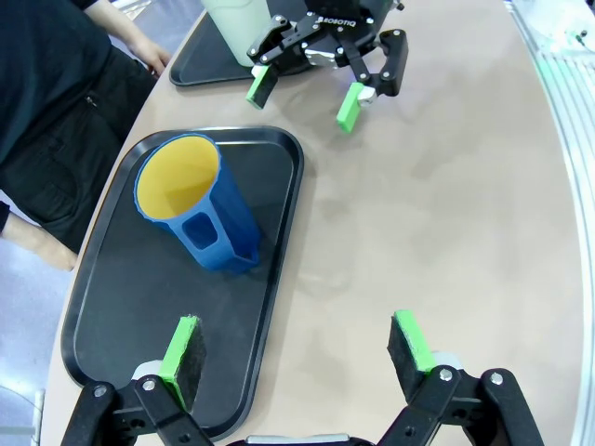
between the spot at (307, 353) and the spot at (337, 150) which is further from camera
the spot at (337, 150)
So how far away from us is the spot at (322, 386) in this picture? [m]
0.271 m
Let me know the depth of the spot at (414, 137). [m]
0.348 m
